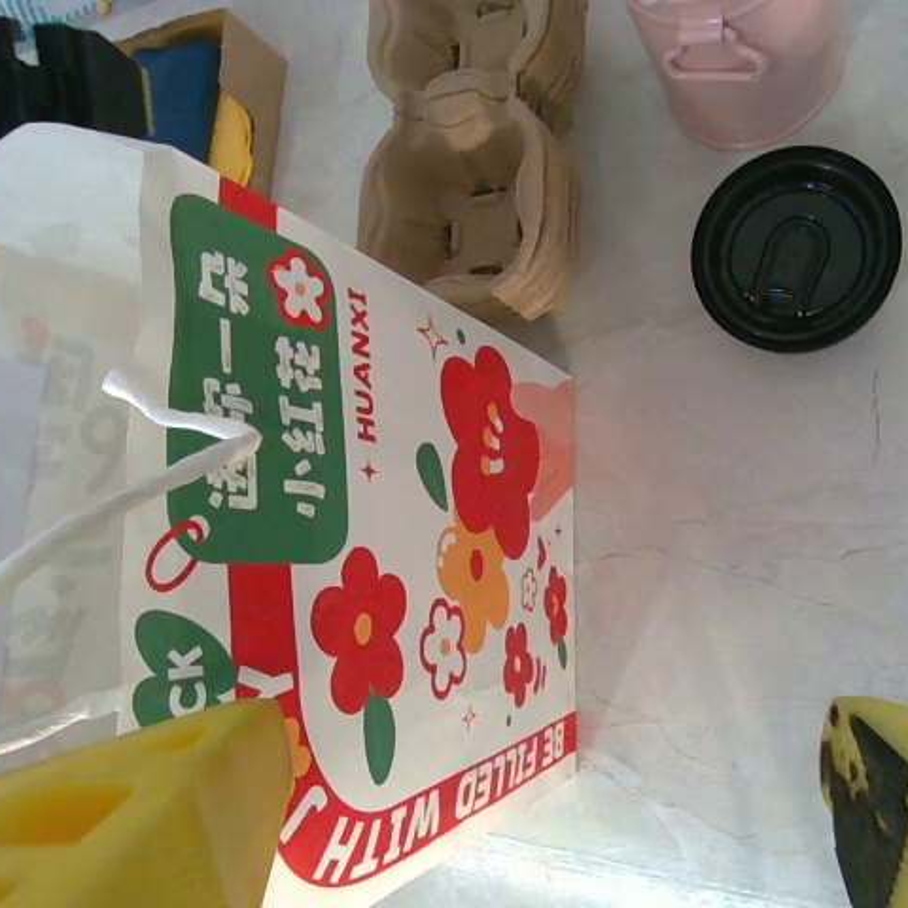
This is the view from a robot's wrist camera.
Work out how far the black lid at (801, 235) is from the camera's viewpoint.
Around 13.6 inches.
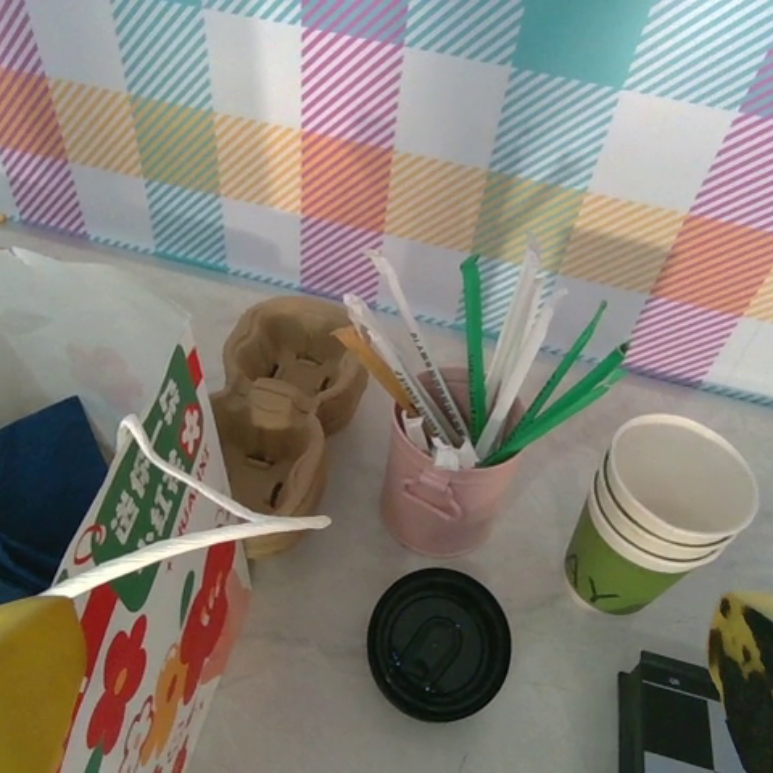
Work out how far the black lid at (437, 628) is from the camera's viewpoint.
Around 16.3 inches.
